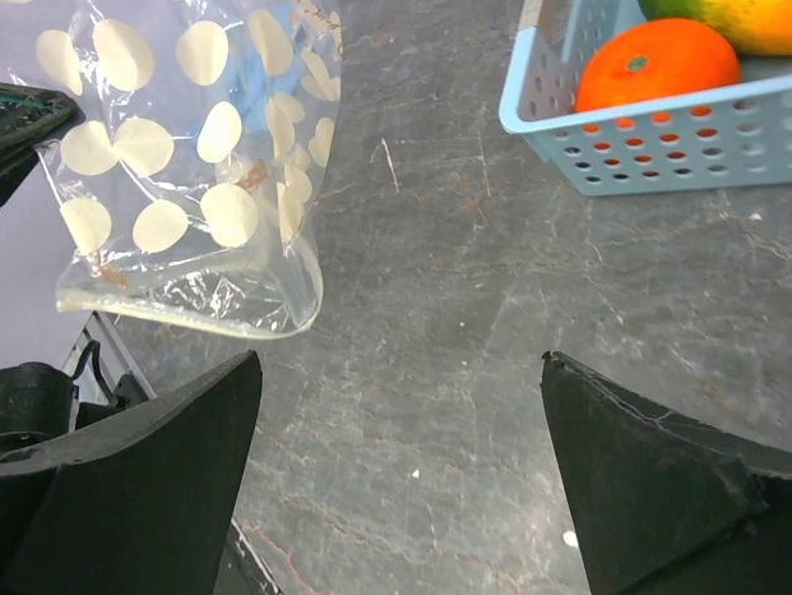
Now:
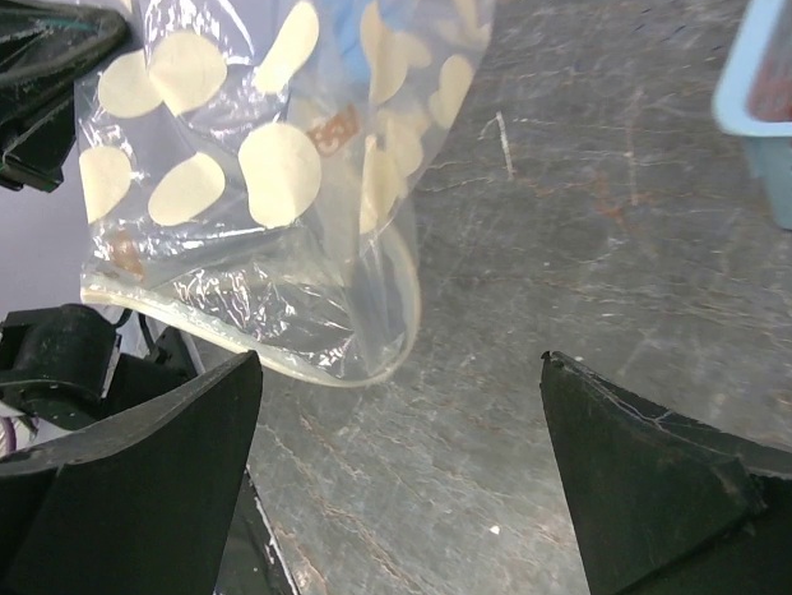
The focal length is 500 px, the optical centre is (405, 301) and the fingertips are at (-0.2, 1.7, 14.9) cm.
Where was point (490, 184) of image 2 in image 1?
[382, 198]
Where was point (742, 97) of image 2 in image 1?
[515, 106]
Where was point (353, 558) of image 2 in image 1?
[310, 530]
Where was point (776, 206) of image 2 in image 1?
[572, 180]
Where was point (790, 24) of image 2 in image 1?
[548, 49]
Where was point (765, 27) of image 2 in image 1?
[526, 54]
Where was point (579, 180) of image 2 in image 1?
[448, 184]
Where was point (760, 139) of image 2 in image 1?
[531, 134]
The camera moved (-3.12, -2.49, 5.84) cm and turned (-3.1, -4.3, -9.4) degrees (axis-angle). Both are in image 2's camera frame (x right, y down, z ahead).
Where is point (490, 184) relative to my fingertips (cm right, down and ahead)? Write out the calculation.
In image 1: (382, 198)
Lens distortion: small
With the camera's turn undone = (382, 198) rotated by (3.1, 4.3, 9.4) degrees = (439, 170)
Shift in x = 439 − 490 = -51 px
Pixels from centre = 439 − 405 = 34 px
Depth = (focal length × move right − pixels from centre × move ahead) / shift = (500 × (-3.12) − 34 × 5.84) / (-51) = (-1560 − 198.56) / (-51) = -1758.56 / (-51) = 34.5 cm
Right of the camera = (x − centre x) × depth / focal length = (490 − 405) × 34.5 / 500 = 5.9 cm
Down from the camera = (y − centre y) × depth / focal length = (184 − 301) × 34.5 / 500 = -8.1 cm
Offset = (right, down, depth) − fingertips = (5.9, -8.1, 34.5) − (-0.2, 1.7, 14.9) = (6.1, -9.8, 19.6) cm
Is that point where the fingertips would close? no
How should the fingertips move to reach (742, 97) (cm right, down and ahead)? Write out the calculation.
In image 1: (515, 106)
Lens distortion: small
With the camera's turn undone = (515, 106) rotated by (3.1, 4.3, 9.4) degrees = (592, 94)
Shift in x = 592 − 742 = -150 px
Pixels from centre = 592 − 405 = 187 px
Depth = (focal length × move right − pixels from centre × move ahead) / shift = (500 × (-3.12) − 187 × 5.84) / (-150) = (-1560 − 1092.08) / (-150) = -2652.08 / (-150) = 17.7 cm
Right of the camera ≈ 12.1 cm
Down from the camera ≈ -7.3 cm
Offset = (right, down, depth) − fingertips = (12.1, -7.3, 17.7) − (-0.2, 1.7, 14.9) = (12.3, -9.0, 2.8) cm
Is that point where the fingertips would close? no
